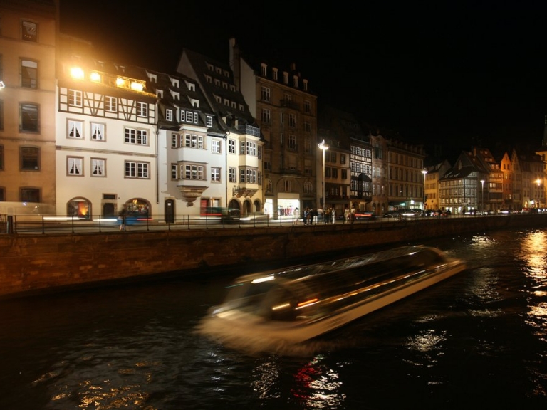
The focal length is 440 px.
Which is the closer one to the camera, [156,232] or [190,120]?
[156,232]

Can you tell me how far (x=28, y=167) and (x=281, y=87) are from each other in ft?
107

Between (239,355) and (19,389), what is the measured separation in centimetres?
540

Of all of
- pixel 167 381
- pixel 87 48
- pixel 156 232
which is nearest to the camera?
pixel 167 381

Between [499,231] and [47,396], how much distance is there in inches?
2458

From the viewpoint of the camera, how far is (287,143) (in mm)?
56297

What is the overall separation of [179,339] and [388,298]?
8.01 meters

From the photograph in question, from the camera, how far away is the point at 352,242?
38.4 meters

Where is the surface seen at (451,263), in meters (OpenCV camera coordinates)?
(9.41, 3.06, 23.07)

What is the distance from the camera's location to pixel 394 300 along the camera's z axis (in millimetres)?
17469

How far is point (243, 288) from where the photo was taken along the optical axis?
13650mm

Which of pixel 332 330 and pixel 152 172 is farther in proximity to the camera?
pixel 152 172

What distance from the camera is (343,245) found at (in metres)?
37.2

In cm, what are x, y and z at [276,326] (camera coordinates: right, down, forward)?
(9, 340, 1231)

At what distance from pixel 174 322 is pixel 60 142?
24.4 meters

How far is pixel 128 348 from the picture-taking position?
43.3 ft

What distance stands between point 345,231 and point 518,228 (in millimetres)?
42867

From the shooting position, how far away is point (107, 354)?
12728 millimetres

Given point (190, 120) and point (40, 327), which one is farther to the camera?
point (190, 120)

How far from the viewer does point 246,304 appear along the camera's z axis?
13071 mm

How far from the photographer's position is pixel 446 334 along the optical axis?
569 inches

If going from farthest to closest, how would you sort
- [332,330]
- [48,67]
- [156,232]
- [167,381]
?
[48,67] → [156,232] → [332,330] → [167,381]

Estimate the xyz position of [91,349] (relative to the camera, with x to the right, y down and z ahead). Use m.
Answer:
(-5.40, 4.30, 13.08)
